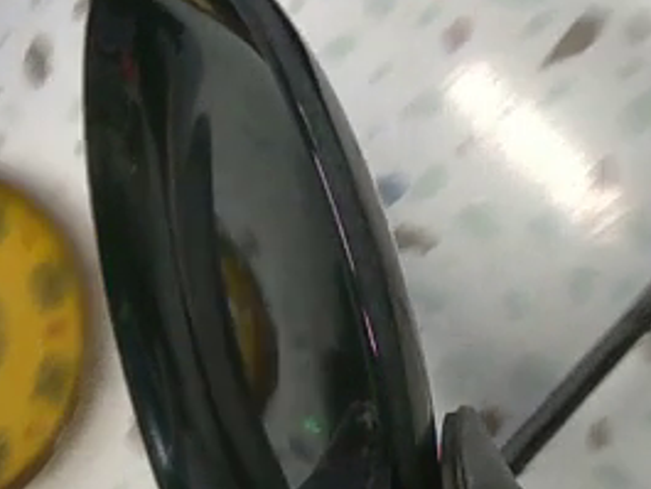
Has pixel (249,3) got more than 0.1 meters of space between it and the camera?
yep

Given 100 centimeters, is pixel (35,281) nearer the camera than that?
yep

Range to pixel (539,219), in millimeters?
about 349 millimeters

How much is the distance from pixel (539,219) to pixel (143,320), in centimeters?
about 18.1 centimeters

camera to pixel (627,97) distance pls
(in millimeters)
about 345 millimeters

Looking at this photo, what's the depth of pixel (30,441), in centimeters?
about 40.4 centimeters

